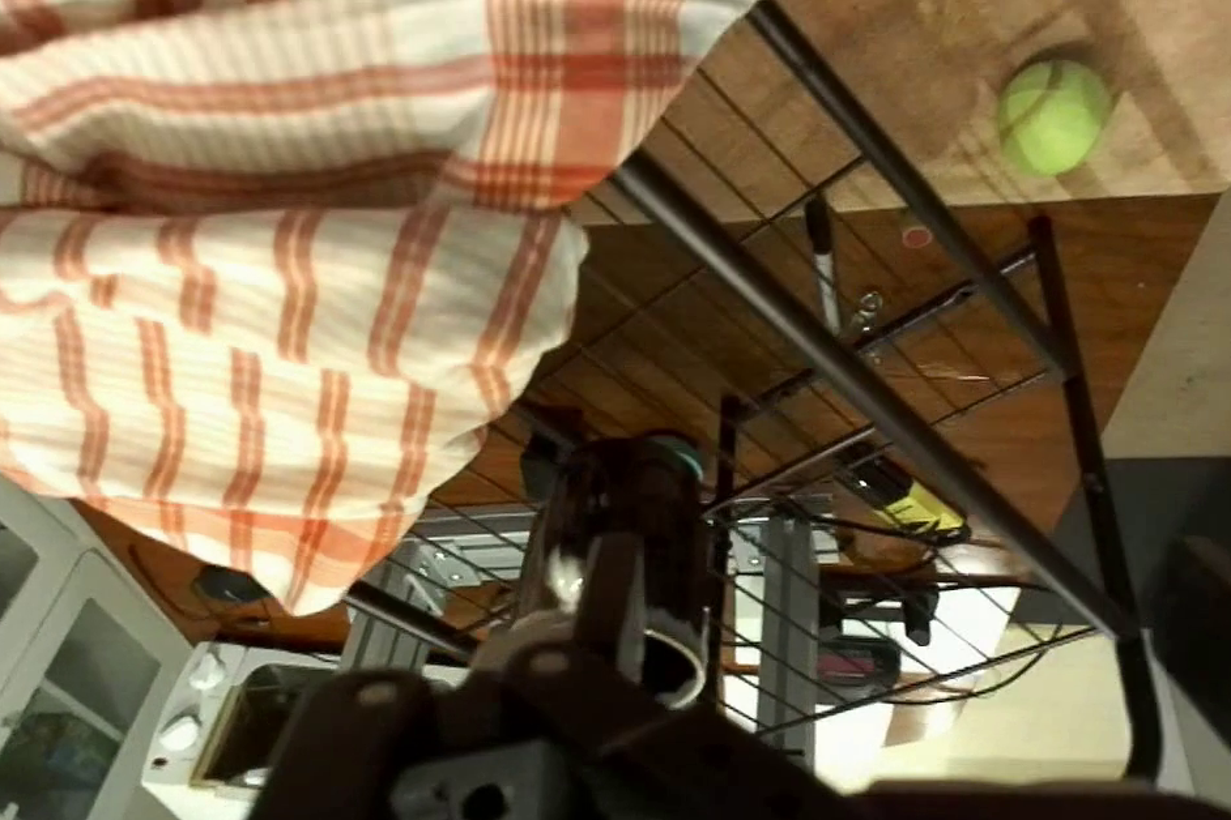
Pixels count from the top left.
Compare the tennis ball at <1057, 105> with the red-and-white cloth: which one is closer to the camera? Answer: red-and-white cloth
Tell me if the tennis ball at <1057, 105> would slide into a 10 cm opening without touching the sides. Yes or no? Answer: yes
